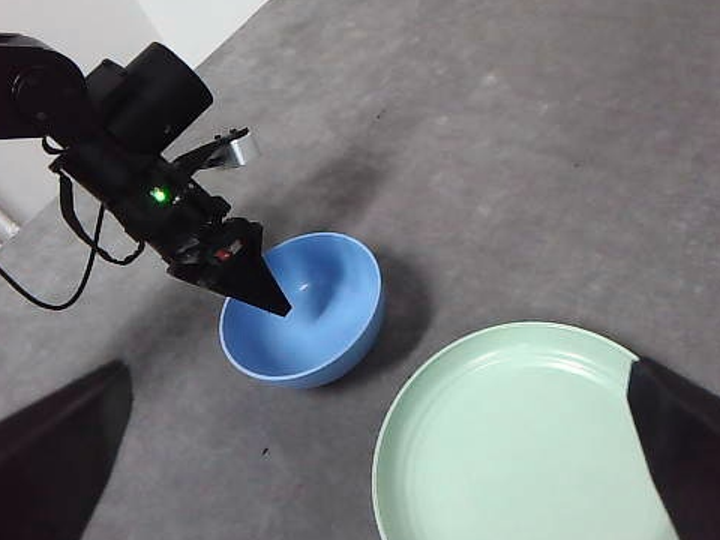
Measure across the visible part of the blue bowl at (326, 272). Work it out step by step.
True size: about 13.1 cm
Edge pixels: (254, 376), (363, 247)
Apparent size = sqrt((363 - 254)^2 + (376 - 247)^2) = 169 px
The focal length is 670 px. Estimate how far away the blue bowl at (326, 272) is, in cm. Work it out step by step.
Distance from the camera = focal length * true size / apparent size = 670 * 13.1 / 169 = 51.9 cm
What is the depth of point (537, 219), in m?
0.569
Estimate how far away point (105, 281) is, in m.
0.695
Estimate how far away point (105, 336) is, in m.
0.642
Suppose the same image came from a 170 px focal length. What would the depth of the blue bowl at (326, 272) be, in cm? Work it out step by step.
Distance from the camera = focal length * true size / apparent size = 170 * 13.1 / 169 = 13.2 cm
